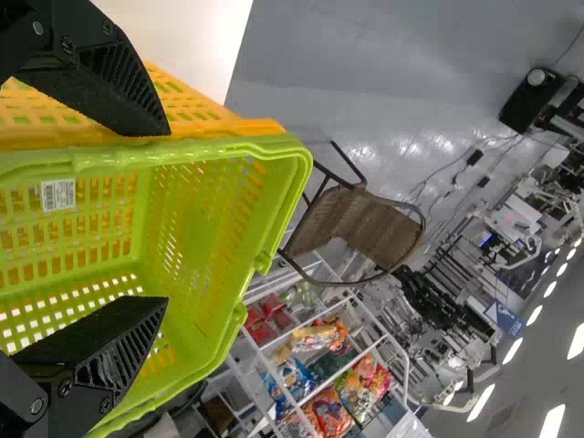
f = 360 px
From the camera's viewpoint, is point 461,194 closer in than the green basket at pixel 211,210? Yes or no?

no

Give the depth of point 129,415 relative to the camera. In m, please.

The camera is 0.40 metres from point 129,415.

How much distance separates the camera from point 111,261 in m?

0.48 metres.

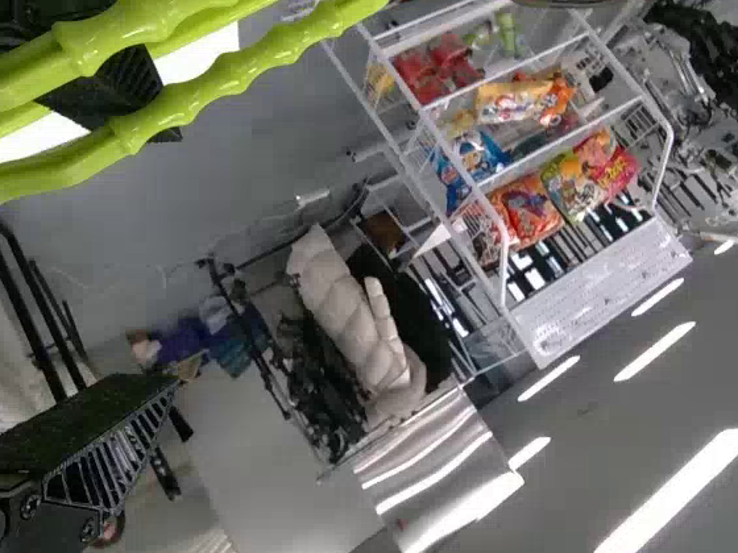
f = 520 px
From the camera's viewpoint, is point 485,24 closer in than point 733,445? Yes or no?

yes

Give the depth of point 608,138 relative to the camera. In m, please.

The camera is 1.76 metres from point 608,138.

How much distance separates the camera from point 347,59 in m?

2.19 metres.

